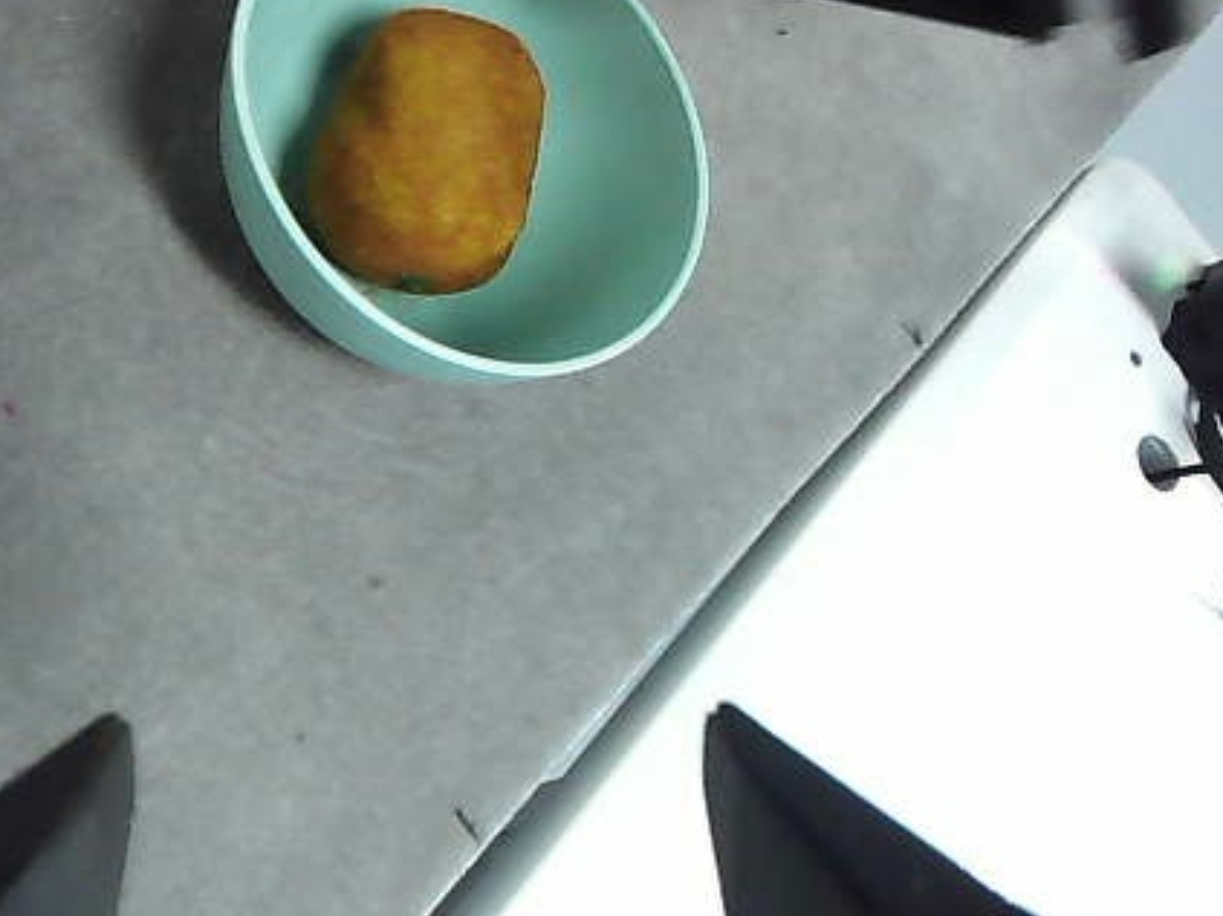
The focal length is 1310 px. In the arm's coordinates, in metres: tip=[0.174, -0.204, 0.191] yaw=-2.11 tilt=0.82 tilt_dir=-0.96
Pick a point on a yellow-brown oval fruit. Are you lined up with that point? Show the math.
Yellow-brown oval fruit: pixel (423, 169)
Spot straight below the gripper: (100, 857)
Offset right in the picture ≈ 0.052 m
Offset up in the picture ≈ 0.147 m
Picture right, in the arm's axes = (cos(yaw), sin(yaw)) = (cos(-2.11), sin(-2.11)) = (-0.513, -0.858)
Picture up, in the arm's axes = (-sin(yaw), cos(yaw)) = (0.858, -0.513)
Move = offset right × picture right + offset up × picture up = 0.052 × (-0.513, -0.858) + 0.147 × (0.858, -0.513) = (0.099, -0.120) m
Target = tip + move = (0.174, -0.204) + (0.099, -0.120) = (0.273, -0.324) m
Length of the move = √(0.099² + (-0.120)²) = 0.156 m
Lined up (within 0.02 m)? 0.156 ≥ 0.02, so no
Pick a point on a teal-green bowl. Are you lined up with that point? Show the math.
Teal-green bowl: pixel (611, 244)
Spot straight below the gripper: (100, 857)
Offset right in the picture ≈ 0.108 m
Offset up in the picture ≈ 0.146 m
Picture right, in the arm's axes = (cos(yaw), sin(yaw)) = (cos(-2.11), sin(-2.11)) = (-0.513, -0.858)
Picture up, in the arm's axes = (-sin(yaw), cos(yaw)) = (0.858, -0.513)
Move = offset right × picture right + offset up × picture up = 0.108 × (-0.513, -0.858) + 0.146 × (0.858, -0.513) = (0.070, -0.168) m
Target = tip + move = (0.174, -0.204) + (0.070, -0.168) = (0.244, -0.372) m
Length of the move = √(0.070² + (-0.168)²) = 0.182 m
Lined up (within 0.02 m)? 0.182 ≥ 0.02, so no
